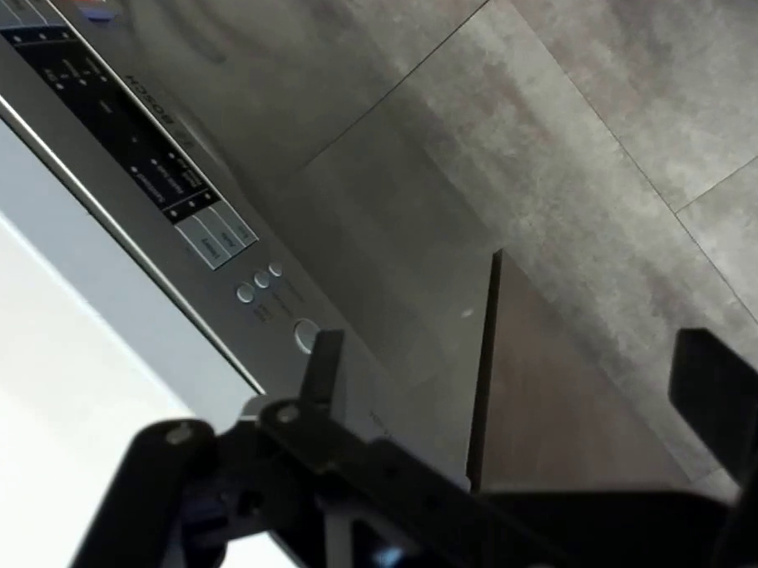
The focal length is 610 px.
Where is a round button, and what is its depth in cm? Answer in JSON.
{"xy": [245, 292], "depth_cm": 31.6}
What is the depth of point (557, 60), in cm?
97.8
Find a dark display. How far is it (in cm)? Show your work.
Position in the image: (48, 46)
Edge pixels: (32, 27), (198, 211)
Apparent span = √((198 − 32)² + (211 − 27)²) = 248 px
Physical span ≈ 12.1 cm
Distance from the camera = focal length × physical span ÷ apparent span = 610 × 12.1 ÷ 248 = 29.8 cm
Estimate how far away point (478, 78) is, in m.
1.02
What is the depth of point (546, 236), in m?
1.07
